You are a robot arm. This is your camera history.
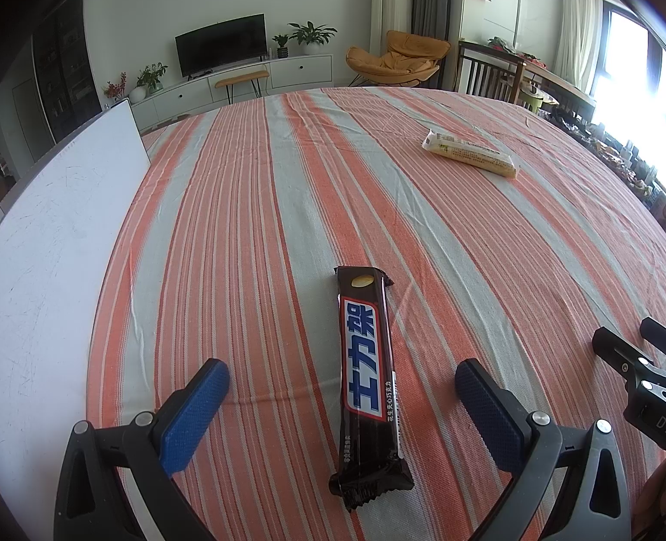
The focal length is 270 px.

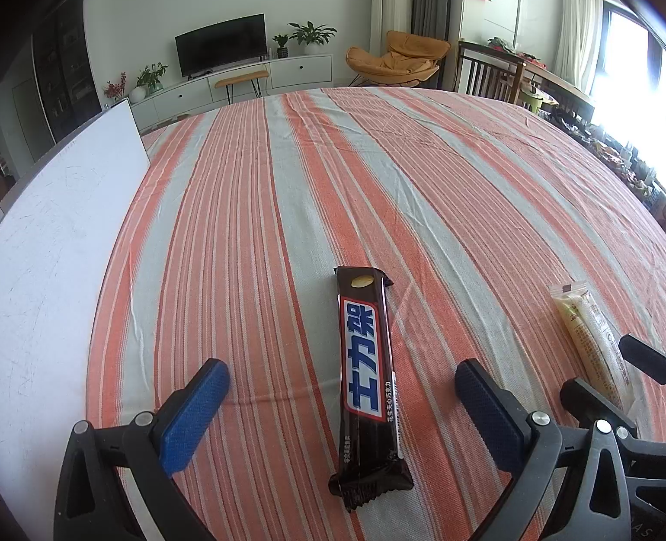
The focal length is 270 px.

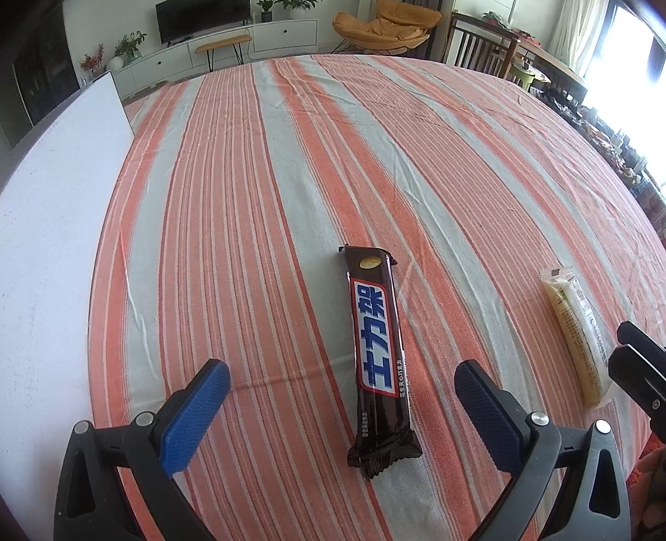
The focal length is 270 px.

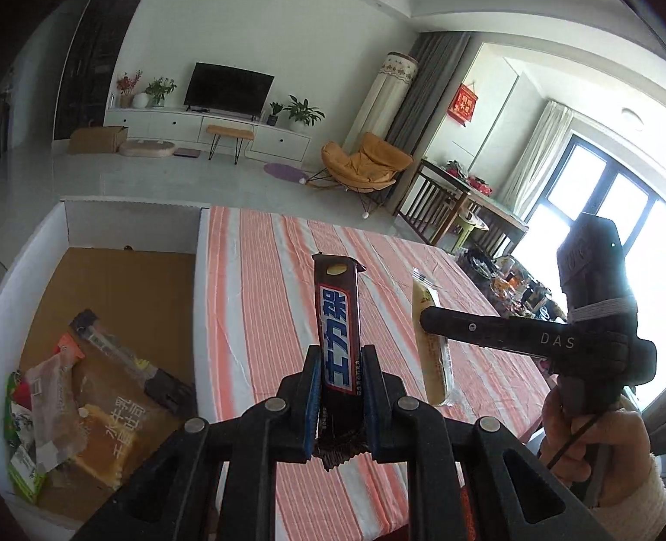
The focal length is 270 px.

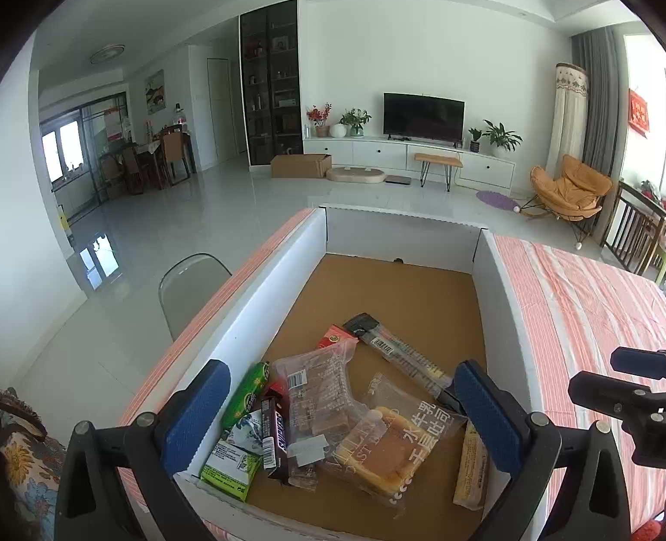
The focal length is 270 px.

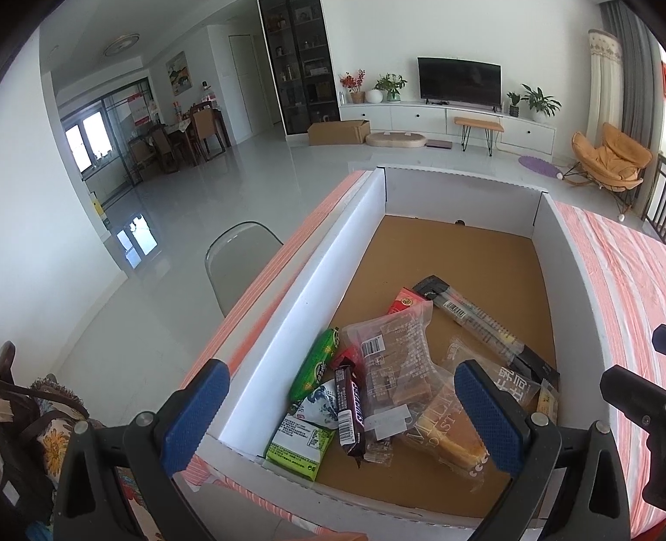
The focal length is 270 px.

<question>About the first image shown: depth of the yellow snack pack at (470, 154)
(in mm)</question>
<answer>approximately 219 millimeters</answer>
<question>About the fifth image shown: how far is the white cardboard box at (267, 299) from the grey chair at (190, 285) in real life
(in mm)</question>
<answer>approximately 514 millimeters</answer>
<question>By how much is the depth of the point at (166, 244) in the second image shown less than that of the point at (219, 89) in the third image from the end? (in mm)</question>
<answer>1911 millimeters</answer>
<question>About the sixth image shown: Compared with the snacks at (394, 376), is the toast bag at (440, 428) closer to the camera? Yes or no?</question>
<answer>yes</answer>
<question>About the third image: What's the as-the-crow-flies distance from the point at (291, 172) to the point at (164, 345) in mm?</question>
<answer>approximately 139 millimeters</answer>
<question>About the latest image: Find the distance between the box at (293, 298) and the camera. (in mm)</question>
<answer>approximately 240 millimeters</answer>
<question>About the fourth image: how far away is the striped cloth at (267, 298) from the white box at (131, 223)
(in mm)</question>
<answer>approximately 286 millimeters</answer>
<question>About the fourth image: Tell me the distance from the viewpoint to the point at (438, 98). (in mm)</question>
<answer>approximately 2136 millimeters</answer>
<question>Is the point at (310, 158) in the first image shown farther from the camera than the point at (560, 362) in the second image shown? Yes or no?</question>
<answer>yes</answer>
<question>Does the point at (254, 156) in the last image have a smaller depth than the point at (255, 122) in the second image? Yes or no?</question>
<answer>no</answer>
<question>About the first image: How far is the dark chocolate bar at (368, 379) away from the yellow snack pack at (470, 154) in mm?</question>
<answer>approximately 235 millimeters</answer>
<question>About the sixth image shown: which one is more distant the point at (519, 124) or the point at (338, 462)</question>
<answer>the point at (519, 124)</answer>
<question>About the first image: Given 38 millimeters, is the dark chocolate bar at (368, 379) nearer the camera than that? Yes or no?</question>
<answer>no</answer>
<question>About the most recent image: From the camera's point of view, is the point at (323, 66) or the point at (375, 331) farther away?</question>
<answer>the point at (323, 66)</answer>
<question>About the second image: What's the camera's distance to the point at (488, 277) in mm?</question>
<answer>approximately 141 millimeters</answer>
